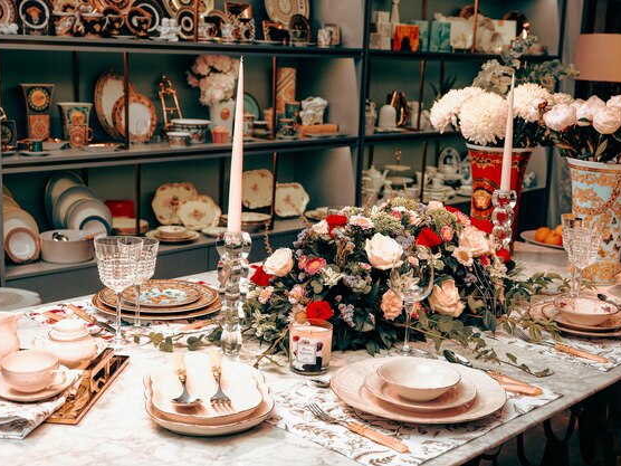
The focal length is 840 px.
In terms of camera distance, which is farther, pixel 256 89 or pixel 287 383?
pixel 256 89

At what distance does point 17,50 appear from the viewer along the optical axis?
11.0 feet

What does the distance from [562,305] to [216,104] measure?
7.47 feet

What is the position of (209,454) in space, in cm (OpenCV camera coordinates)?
(-15, 32, 124)

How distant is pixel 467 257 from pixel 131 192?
7.55 ft

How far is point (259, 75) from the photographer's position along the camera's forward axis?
164 inches

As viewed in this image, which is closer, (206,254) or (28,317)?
(28,317)

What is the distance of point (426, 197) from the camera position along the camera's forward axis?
4.77 metres

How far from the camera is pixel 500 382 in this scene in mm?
1558

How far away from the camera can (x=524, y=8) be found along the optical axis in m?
5.40

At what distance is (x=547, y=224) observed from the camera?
554 centimetres

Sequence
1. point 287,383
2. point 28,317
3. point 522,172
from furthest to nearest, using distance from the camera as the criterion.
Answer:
1. point 522,172
2. point 28,317
3. point 287,383

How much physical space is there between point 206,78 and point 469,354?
7.95 ft

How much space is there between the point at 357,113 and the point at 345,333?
102 inches

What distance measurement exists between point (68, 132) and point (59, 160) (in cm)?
23

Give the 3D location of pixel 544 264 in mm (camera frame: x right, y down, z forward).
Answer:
(709, 95, 2546)

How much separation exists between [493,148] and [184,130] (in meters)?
1.64

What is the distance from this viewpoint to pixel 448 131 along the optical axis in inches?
193

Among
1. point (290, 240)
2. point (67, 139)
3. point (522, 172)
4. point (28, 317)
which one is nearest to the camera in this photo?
point (28, 317)

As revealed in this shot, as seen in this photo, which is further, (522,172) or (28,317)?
(522,172)

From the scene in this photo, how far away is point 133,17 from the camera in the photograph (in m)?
3.42

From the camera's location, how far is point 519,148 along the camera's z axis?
2439 millimetres

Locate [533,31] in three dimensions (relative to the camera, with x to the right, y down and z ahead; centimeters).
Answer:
(143, -129, 538)
